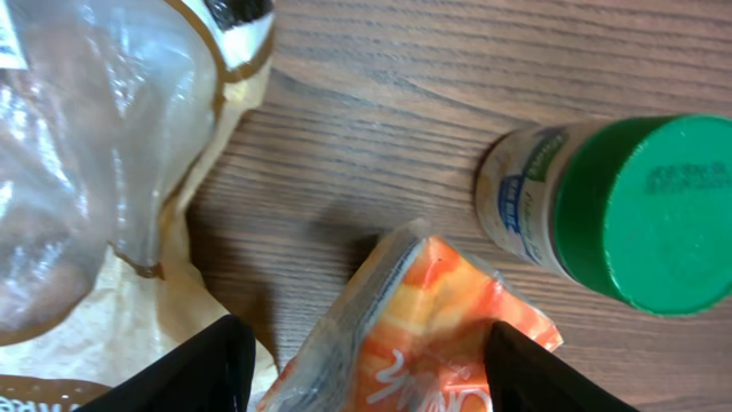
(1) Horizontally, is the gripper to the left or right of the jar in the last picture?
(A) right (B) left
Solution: B
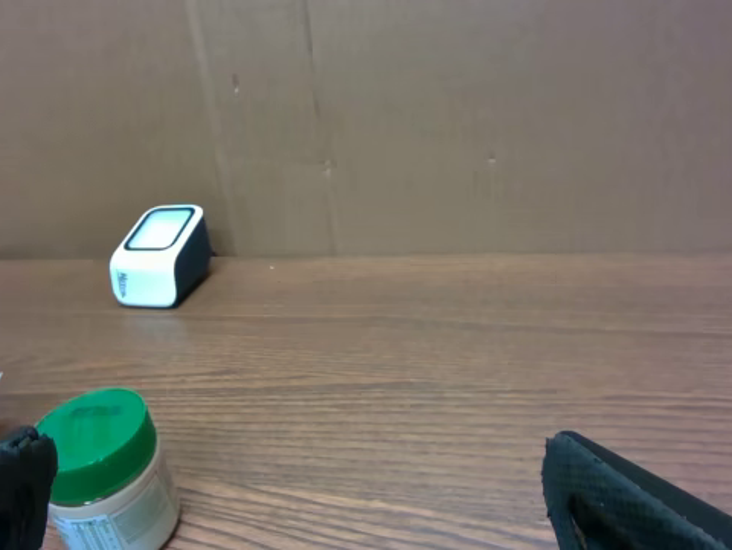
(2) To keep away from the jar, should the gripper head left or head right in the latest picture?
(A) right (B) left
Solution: A
